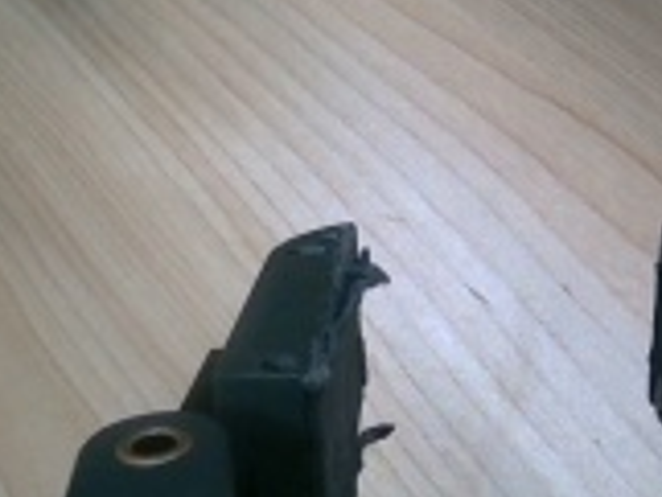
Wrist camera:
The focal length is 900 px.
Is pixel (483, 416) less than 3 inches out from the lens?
no
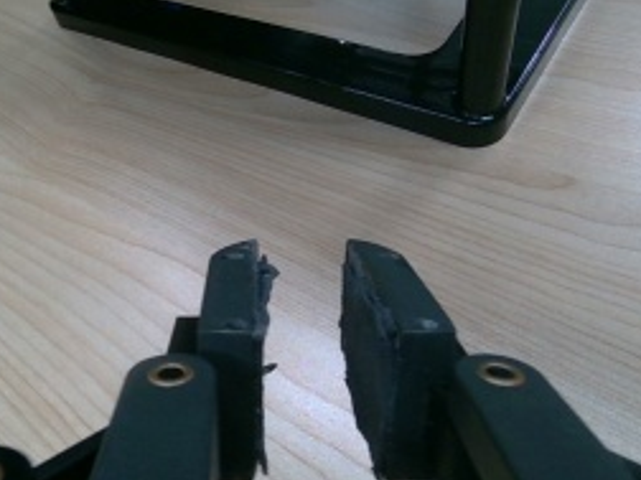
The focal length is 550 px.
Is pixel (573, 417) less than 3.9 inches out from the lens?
yes
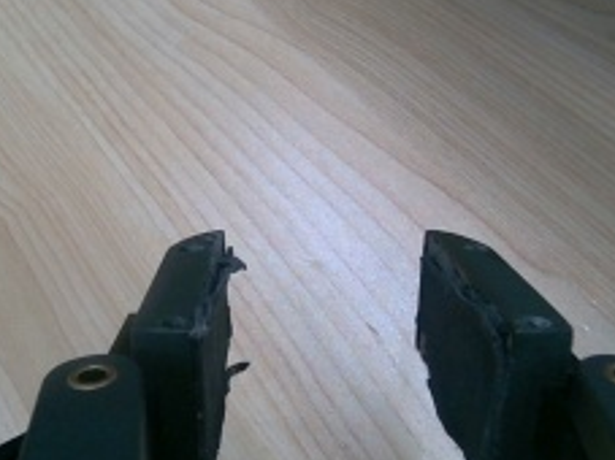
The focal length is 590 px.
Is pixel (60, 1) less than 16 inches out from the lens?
yes
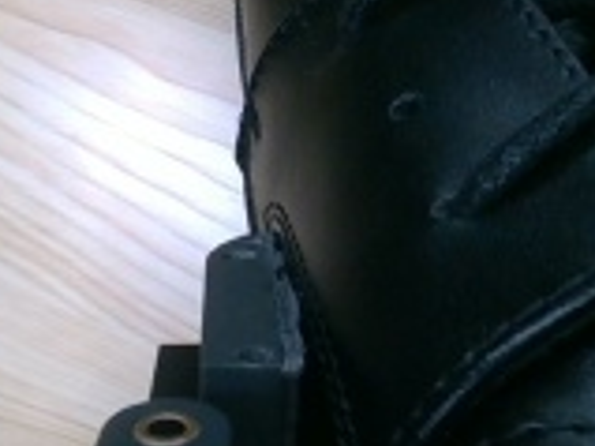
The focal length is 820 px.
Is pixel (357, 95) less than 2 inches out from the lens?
no
